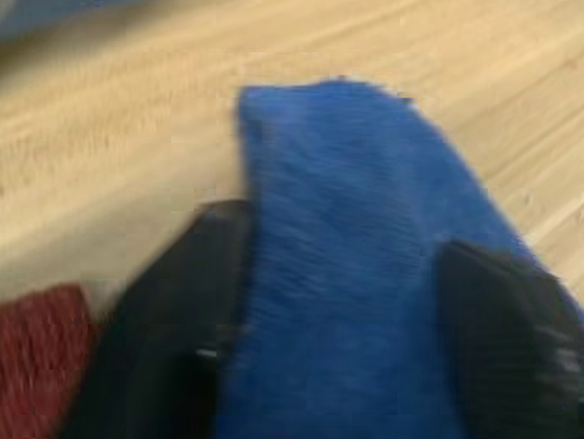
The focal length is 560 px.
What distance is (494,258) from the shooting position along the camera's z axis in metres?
0.09

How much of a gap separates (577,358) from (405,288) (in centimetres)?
3.6

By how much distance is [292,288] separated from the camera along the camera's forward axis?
0.10 meters

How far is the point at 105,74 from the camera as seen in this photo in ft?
0.49

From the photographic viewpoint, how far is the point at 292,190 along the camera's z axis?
10.8 centimetres

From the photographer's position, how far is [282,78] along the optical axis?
0.16 m

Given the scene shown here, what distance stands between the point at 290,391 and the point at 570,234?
0.339 feet

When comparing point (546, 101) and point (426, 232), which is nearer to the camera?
point (426, 232)

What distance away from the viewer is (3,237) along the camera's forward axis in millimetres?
120

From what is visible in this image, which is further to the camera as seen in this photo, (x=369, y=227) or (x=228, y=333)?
(x=369, y=227)

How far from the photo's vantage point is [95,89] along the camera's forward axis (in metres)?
0.14

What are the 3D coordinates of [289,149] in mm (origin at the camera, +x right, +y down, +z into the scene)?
(-1, -14, 115)

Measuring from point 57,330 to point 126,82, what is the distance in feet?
0.27

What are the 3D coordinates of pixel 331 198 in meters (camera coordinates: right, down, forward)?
(0.008, -0.004, 0.108)

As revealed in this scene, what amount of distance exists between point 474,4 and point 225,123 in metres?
0.11

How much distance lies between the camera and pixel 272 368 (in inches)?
3.55

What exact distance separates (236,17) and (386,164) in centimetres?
8.3

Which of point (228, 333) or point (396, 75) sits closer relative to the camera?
point (228, 333)

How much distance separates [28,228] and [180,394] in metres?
0.07

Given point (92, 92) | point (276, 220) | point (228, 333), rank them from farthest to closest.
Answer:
point (92, 92) > point (276, 220) > point (228, 333)

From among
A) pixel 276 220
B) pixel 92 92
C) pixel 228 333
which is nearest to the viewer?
pixel 228 333

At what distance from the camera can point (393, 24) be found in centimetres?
18.3

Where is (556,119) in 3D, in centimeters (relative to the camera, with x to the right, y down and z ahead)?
(8.4, -3.2, 17.4)
